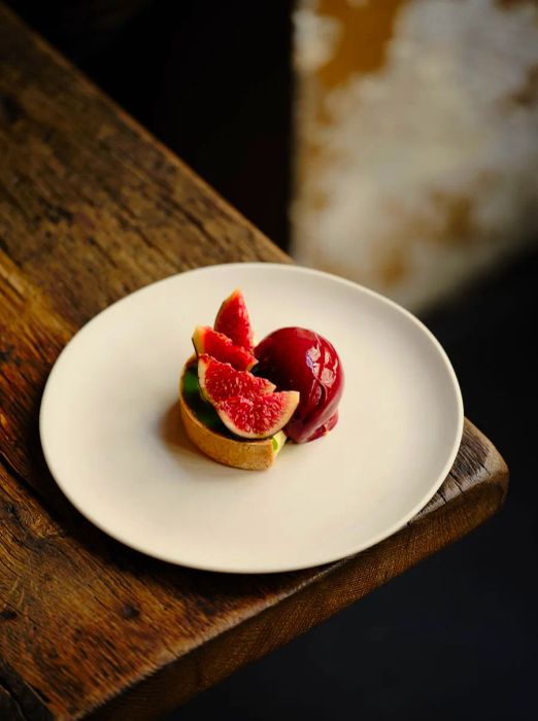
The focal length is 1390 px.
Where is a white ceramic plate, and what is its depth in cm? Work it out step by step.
Pixel: (306, 480)
Opposite edges: (40, 427), (461, 421)
Size in pixels = sqrt((461 - 40)**2 + (427 - 421)**2) = 421 px
Real size ~ 21.2 cm
Distance from the camera = focal length * real size / size in pixels = 1390 * 21.2 / 421 = 70.0 cm
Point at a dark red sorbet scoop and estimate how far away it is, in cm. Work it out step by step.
Pixel: (304, 377)
Opposite edges: (283, 328), (325, 433)
Size in pixels = sqrt((325 - 283)**2 + (433 - 328)**2) = 113 px
Real size ~ 5.6 cm
Distance from the camera = focal length * real size / size in pixels = 1390 * 5.6 / 113 = 68.9 cm
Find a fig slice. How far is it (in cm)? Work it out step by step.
Pixel: (258, 413)
Opposite edges: (221, 419), (296, 407)
Size in pixels = sqrt((296 - 221)**2 + (419 - 407)**2) = 76 px
Real size ~ 3.7 cm
Distance from the camera = focal length * real size / size in pixels = 1390 * 3.7 / 76 = 67.7 cm
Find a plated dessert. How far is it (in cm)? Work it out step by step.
Pixel: (258, 388)
Opposite edges: (179, 399), (342, 378)
Size in pixels = sqrt((342 - 179)**2 + (399 - 378)**2) = 164 px
Real size ~ 8.2 cm
Distance from the camera = focal length * real size / size in pixels = 1390 * 8.2 / 164 = 69.5 cm
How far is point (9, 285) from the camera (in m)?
0.826
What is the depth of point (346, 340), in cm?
75.6
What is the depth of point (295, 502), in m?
0.675
